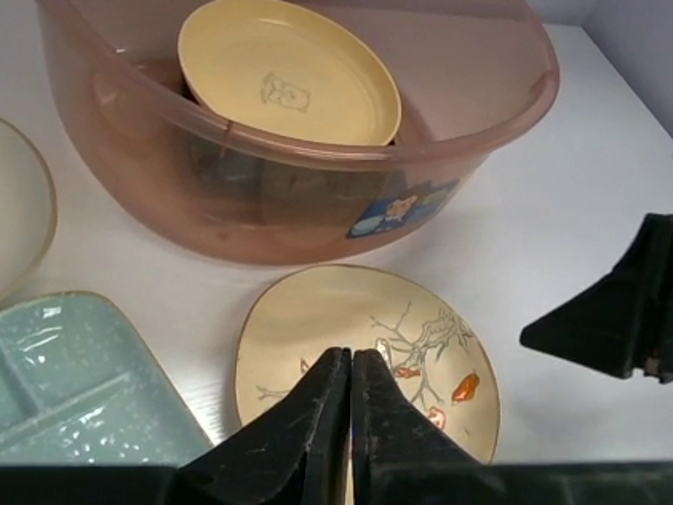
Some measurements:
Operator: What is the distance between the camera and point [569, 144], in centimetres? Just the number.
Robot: 75.1
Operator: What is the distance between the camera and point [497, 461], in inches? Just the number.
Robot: 18.0
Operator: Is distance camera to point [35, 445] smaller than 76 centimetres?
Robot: yes
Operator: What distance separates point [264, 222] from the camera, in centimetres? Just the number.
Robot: 44.6
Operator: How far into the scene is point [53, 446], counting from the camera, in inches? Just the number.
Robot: 14.5
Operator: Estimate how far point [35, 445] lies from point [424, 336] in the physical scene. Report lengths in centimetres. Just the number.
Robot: 28.0
